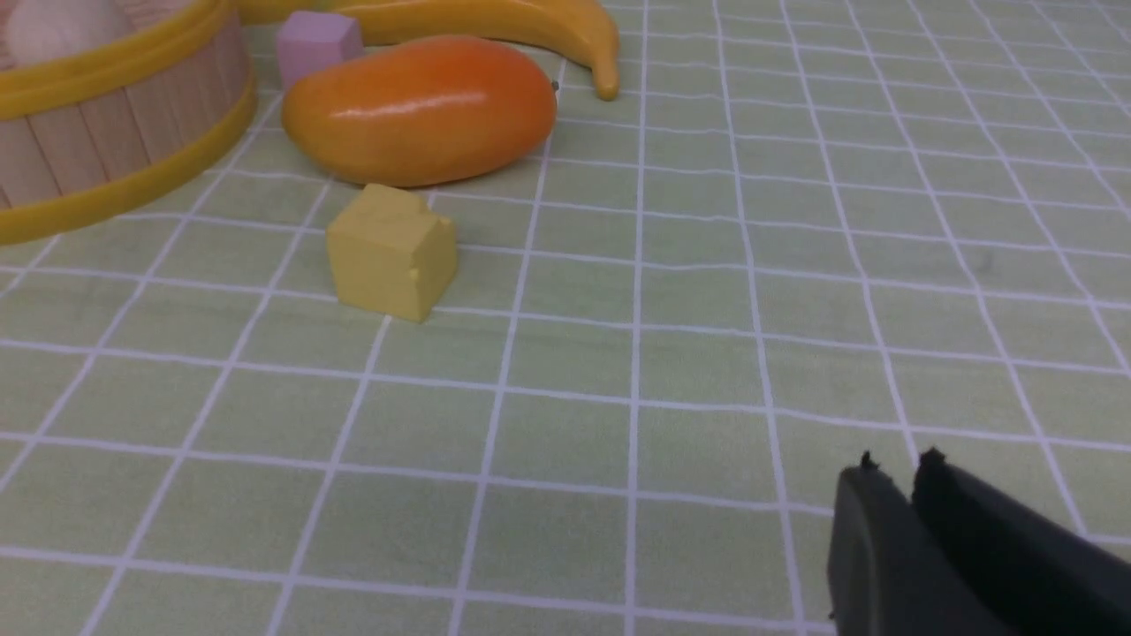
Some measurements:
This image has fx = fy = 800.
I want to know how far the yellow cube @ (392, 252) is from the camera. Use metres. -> Estimated at 0.290 metres.
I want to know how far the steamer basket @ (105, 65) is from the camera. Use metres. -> Estimated at 0.313 metres.
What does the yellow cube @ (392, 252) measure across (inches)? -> Close to 2.1 inches.
